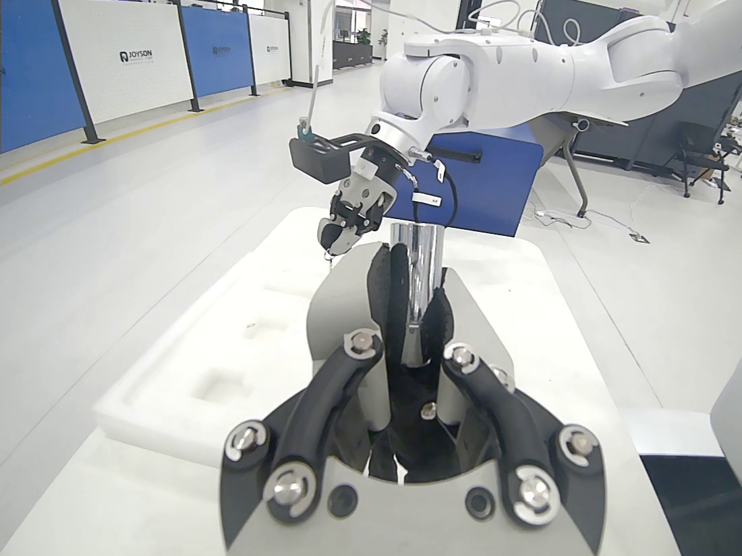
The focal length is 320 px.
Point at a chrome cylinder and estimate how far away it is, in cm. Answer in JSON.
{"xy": [423, 240], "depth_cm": 12.0}
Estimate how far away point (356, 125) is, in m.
3.996
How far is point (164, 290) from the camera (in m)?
1.330
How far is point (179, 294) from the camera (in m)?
1.325
